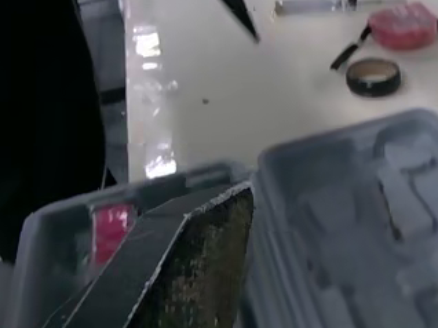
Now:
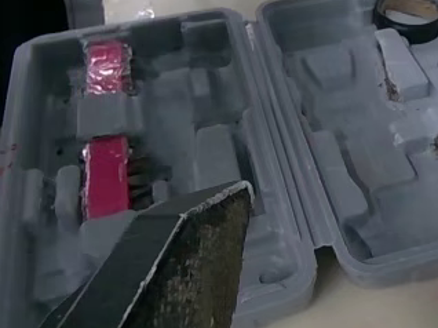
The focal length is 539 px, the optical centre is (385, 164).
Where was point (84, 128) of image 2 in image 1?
hidden
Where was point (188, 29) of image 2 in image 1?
[192, 185]
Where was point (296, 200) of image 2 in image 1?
out of view
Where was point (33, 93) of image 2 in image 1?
[40, 267]
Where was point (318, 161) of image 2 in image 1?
[326, 322]
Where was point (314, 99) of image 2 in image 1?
[320, 248]
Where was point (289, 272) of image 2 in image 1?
out of view
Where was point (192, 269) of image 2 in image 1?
on the gripper
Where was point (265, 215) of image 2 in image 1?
out of view
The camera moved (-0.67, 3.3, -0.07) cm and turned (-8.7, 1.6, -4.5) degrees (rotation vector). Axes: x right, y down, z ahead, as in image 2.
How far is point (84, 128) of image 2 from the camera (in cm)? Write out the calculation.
In image 1: hidden, so can't triangulate
Depth: about 24.4 cm
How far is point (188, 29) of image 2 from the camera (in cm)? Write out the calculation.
In image 1: (192, 185)
Lens distortion: small
With the camera's turn undone = (192, 185) rotated by (8.7, -1.6, 4.5) degrees = (175, 87)
Shift in y = 87 - 29 = 58 px
Pixels from centre = 87 - 164 = -77 px
Depth = (focal length * move down - pixels from centre * move ahead) / shift = (539 * 3.3 - (-77) * (-0.07)) / 58 = (1778.7 - 5.39) / 58 = 1773.31 / 58 = 30.6 cm
